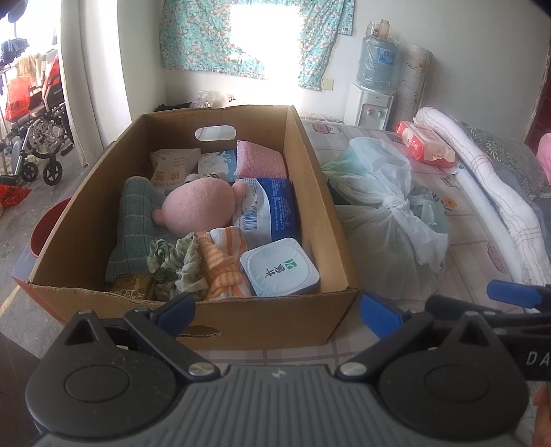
- the cardboard box near 310,179 distance from the pink plush toy near 198,206 (mm): 131
- the green checked cloth near 133,220 distance from the spot at 320,14 (mm): 1908
- the crumpled green rag near 179,265 distance from the pink sponge near 260,160 (mm): 233
- the orange striped cloth near 224,268 distance from the white lidded tub near 279,272 (mm): 55
- the spot at 366,184 distance from the blue-and-white soft pack near 272,210 (mm): 123
- the spot at 349,271 distance from the spot at 367,118 (mm): 1825
- estimated depth of the crumpled green rag near 179,265 (mm): 244
